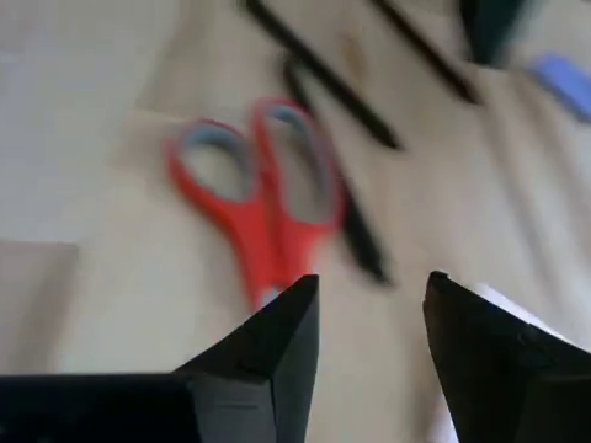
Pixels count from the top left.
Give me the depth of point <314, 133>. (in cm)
19.4 cm
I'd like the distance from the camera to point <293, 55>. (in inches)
9.5 in
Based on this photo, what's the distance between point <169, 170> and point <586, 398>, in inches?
6.6 in
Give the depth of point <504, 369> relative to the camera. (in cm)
6.2 cm
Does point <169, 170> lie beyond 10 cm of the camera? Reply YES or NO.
YES
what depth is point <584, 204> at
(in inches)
10.1 in
